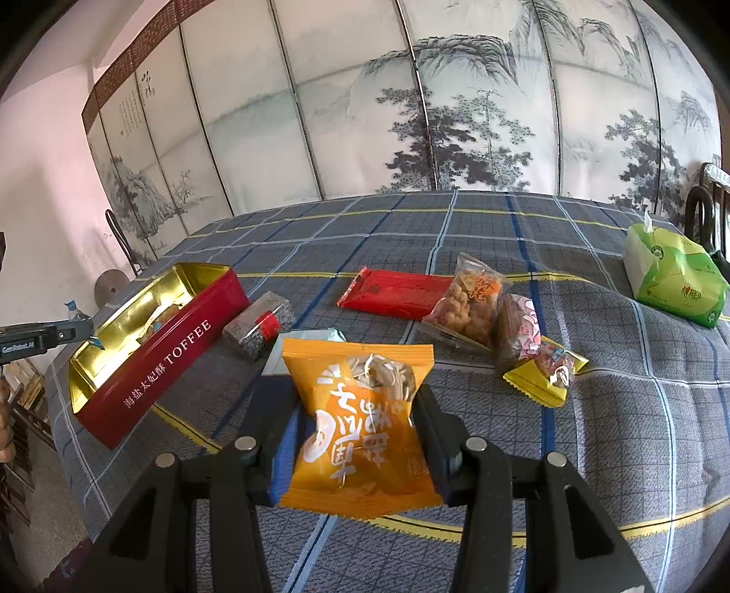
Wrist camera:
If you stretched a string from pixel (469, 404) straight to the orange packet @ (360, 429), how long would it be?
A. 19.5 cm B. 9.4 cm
B.
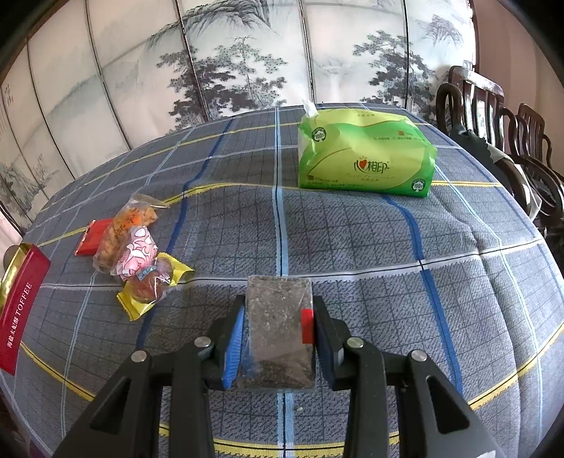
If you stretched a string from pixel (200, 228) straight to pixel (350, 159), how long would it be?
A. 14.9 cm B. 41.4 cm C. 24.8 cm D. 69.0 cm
A.
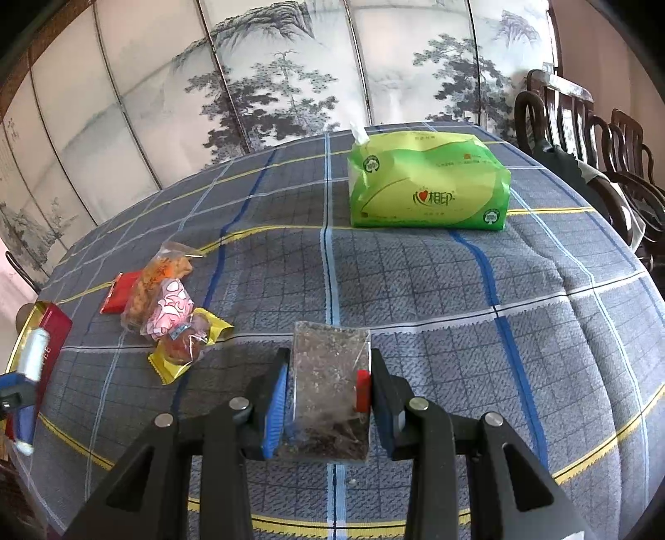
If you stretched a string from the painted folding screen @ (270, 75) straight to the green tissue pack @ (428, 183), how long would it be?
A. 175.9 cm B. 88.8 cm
B.
